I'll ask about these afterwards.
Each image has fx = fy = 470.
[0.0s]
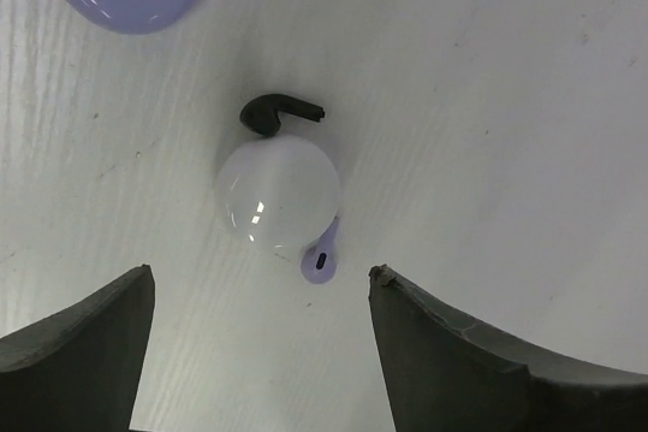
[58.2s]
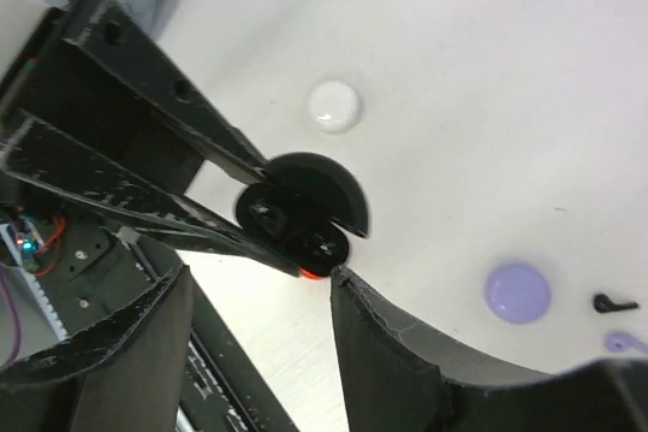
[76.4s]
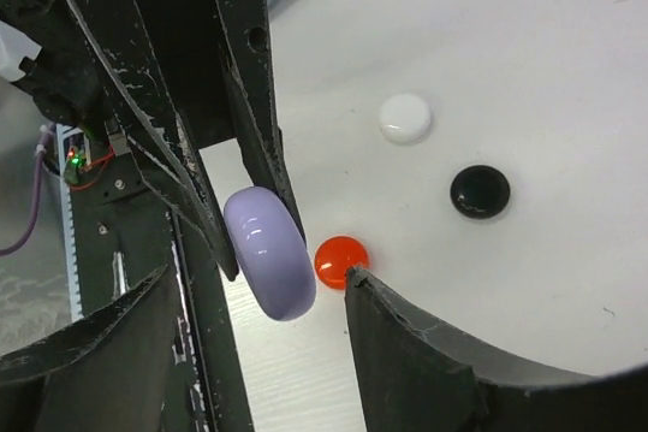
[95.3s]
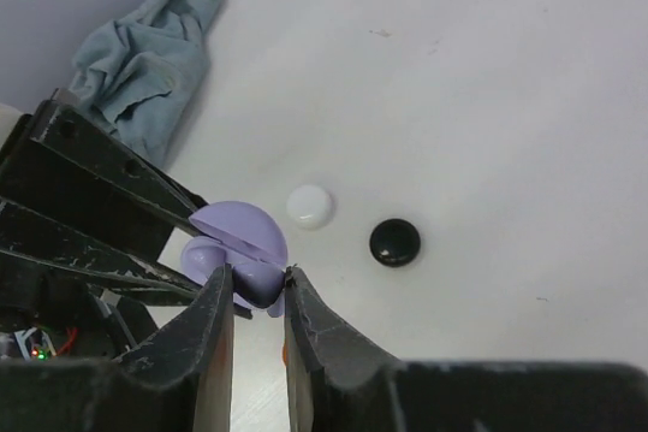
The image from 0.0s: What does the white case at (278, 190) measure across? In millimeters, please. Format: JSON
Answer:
{"estimate_mm": 50}
